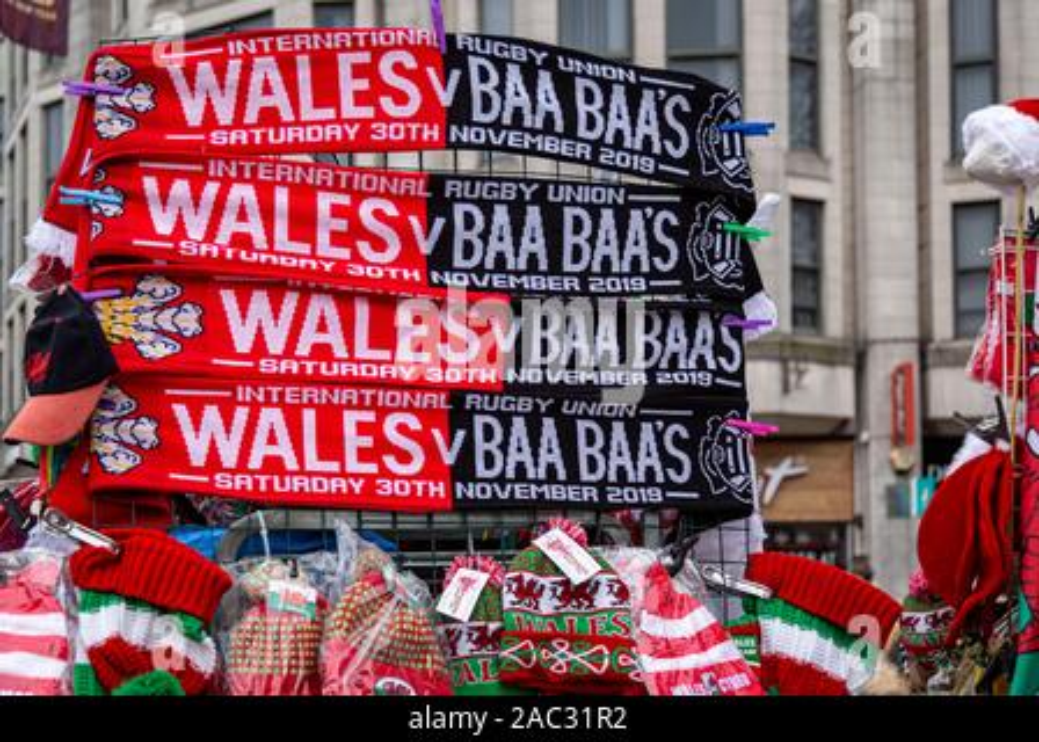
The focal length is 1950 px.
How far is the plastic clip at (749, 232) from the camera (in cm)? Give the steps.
Endpoints: (722, 225), (769, 236)
Actual size ≈ 15.1 cm
Apparent size = √((769 − 722)² + (236 − 225)²) = 48 px
Depth = focal length × actual size / apparent size = 1950 × 15.1 / 48 = 613.4 cm
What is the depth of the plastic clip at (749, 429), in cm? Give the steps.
Endpoints: (725, 423), (778, 432)
Actual size ≈ 16.5 cm
Apparent size = √((778 − 725)² + (432 − 423)²) = 54 px
Depth = focal length × actual size / apparent size = 1950 × 16.5 / 54 = 595.8 cm
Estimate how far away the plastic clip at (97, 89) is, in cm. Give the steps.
Endpoints: (62, 89), (125, 89)
Actual size ≈ 18.1 cm
Apparent size = 125 − 62 = 63 px
Depth = focal length × actual size / apparent size = 1950 × 18.1 / 63 = 560.2 cm
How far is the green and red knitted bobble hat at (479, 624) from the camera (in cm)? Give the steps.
Endpoints: (464, 555), (486, 695)
Actual size ≈ 39.9 cm
Apparent size = √((486 − 464)² + (695 − 555)²) = 142 px
Depth = focal length × actual size / apparent size = 1950 × 39.9 / 142 = 547.9 cm
